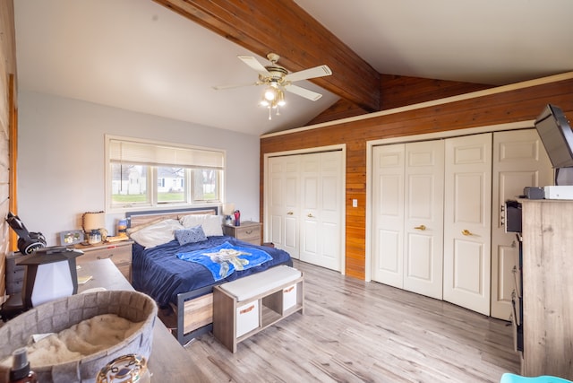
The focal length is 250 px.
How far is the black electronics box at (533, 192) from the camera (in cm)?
183.6
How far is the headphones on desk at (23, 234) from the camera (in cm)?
134.5
